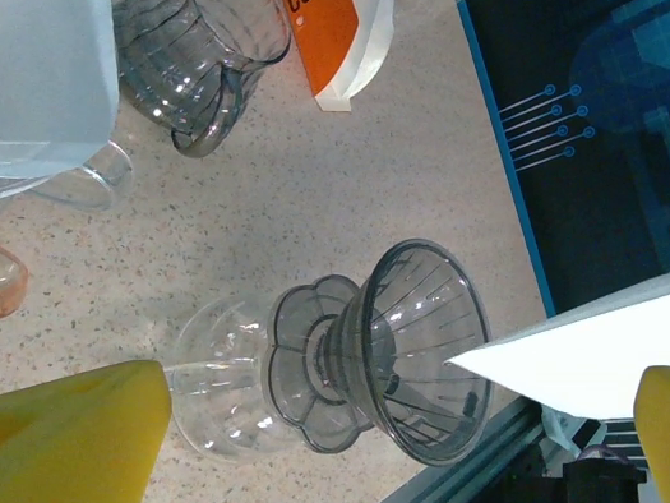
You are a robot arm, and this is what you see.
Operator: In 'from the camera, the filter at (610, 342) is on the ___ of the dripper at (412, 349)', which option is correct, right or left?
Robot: right
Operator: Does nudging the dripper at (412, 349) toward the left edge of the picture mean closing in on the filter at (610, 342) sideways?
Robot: no
